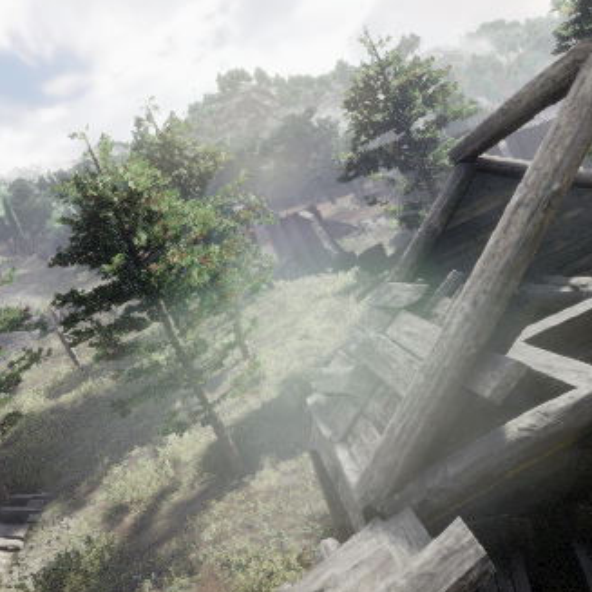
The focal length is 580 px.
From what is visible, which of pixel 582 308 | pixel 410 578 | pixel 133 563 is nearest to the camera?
pixel 410 578

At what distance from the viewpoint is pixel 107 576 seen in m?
13.9

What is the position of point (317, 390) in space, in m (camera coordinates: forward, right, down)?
(9.50, 0.32, 1.41)

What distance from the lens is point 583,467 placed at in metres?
11.4

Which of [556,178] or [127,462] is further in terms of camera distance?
[127,462]

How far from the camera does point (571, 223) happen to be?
10929 millimetres

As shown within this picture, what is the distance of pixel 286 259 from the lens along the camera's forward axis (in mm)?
46756

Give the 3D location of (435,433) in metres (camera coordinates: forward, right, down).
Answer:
(5.85, 1.32, 1.26)

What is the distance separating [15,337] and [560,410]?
168 feet

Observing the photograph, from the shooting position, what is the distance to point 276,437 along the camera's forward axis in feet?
57.8

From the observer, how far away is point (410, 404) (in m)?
5.86

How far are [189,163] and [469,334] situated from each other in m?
21.2

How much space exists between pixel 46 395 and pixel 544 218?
3058 cm

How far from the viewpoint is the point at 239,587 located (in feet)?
39.8

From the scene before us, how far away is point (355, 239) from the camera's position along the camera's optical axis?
5014 centimetres

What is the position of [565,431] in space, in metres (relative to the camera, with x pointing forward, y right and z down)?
(5.86, 2.55, 1.23)

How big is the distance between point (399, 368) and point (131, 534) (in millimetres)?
10946

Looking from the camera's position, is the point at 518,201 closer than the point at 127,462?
Yes

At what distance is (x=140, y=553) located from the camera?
1432 cm

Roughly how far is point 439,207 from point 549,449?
563cm

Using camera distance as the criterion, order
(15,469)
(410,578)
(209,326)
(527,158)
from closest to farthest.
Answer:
(410,578) < (15,469) < (209,326) < (527,158)

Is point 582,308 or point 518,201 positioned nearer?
point 518,201

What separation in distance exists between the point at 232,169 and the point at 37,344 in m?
33.6
